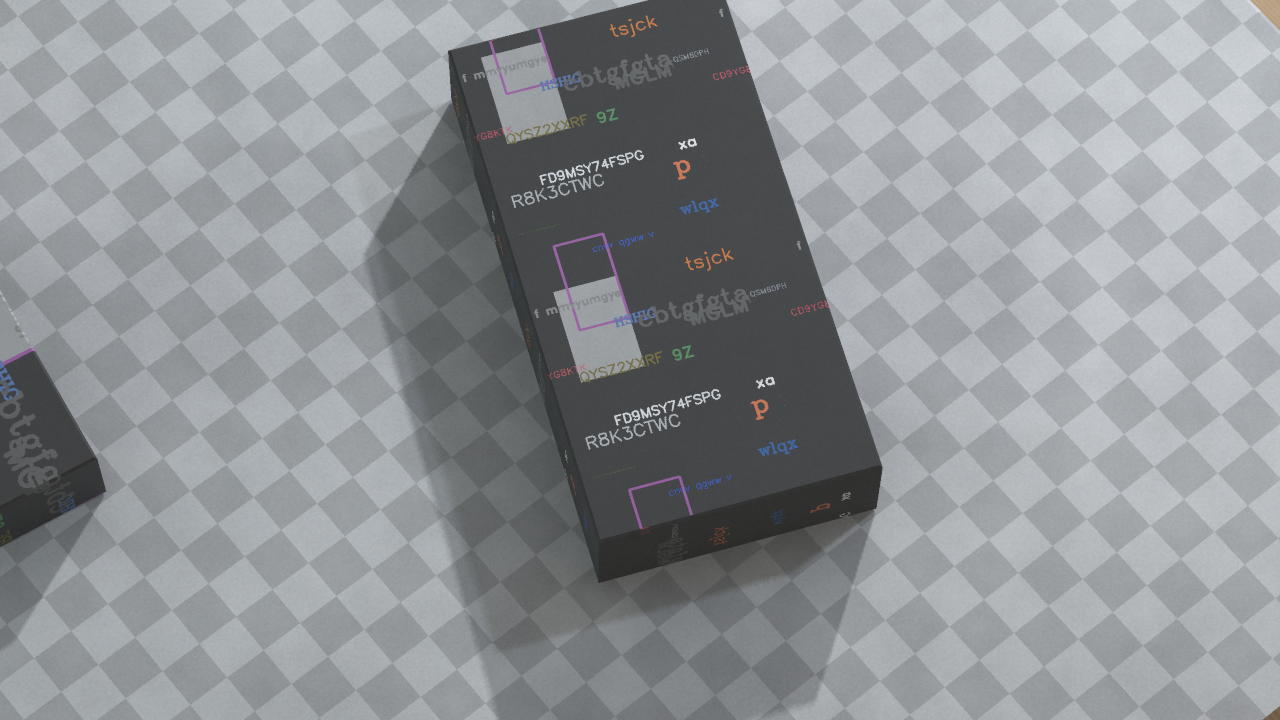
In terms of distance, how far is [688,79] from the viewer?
1.41 m

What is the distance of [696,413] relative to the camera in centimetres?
136.1

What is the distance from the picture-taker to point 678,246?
138.4 cm

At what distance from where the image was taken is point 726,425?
1.36 m

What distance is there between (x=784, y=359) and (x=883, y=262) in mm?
69

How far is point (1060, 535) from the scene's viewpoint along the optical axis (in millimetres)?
1385

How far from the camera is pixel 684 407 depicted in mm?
1362

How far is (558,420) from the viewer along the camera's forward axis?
1.37 meters

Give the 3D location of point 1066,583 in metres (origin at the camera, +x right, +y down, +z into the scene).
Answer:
(0.131, 0.069, 1.378)

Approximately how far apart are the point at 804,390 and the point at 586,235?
0.09m

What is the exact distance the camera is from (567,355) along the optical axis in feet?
4.49

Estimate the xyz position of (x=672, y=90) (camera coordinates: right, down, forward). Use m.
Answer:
(0.010, -0.085, 1.405)

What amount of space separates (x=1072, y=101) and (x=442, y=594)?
26.3 centimetres

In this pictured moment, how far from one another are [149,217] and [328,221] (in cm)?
5.7
